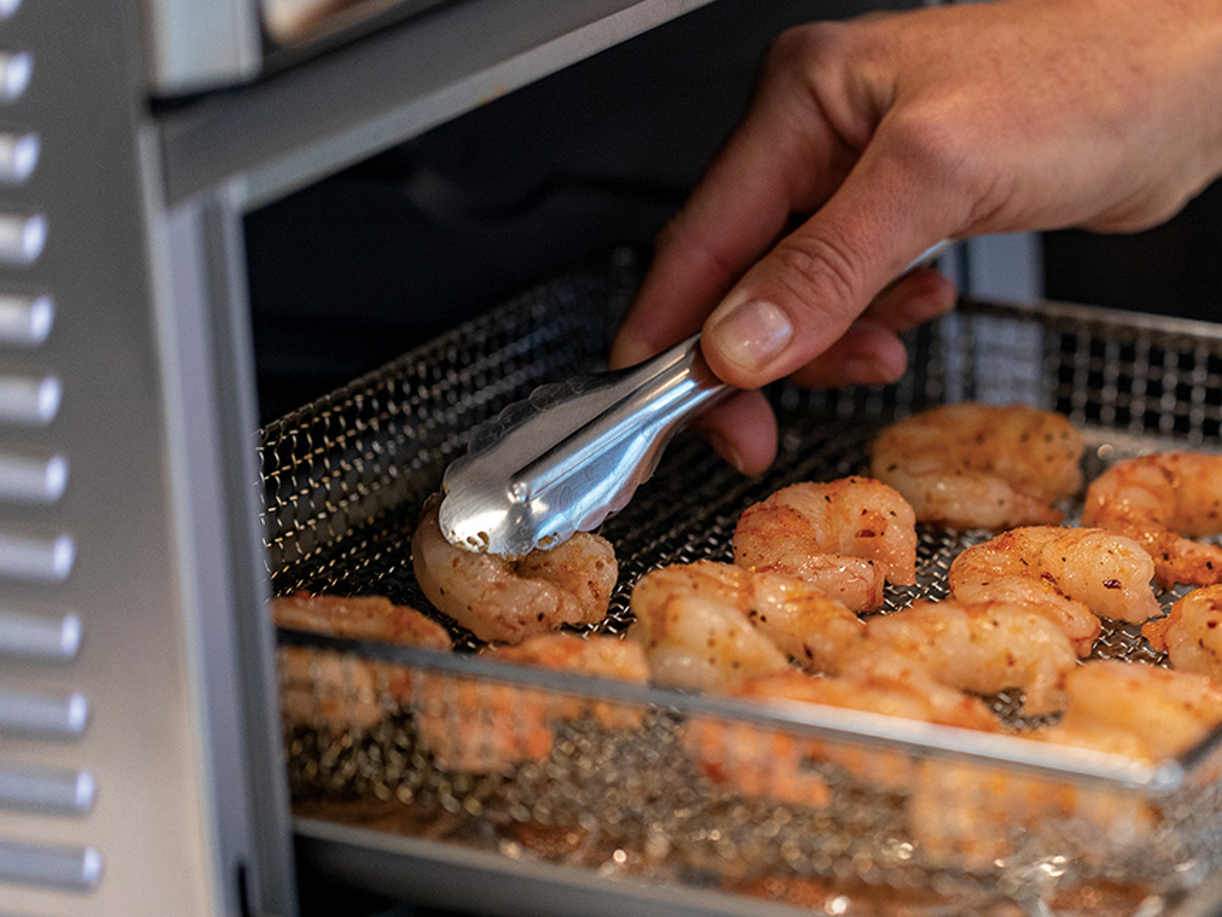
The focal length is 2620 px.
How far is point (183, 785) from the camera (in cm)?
57.9
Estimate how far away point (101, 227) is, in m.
0.554
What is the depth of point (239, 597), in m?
0.580
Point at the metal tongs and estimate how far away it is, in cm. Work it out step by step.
Pixel: (577, 453)
Edge pixels: (443, 531), (946, 241)
Span in the image = sqrt((946 - 443)^2 + (531 - 241)^2) = 581 px
True span: about 16.0 cm
Depth = focal length * true span / span in the image = 2620 * 16.0 / 581 = 72.2 cm
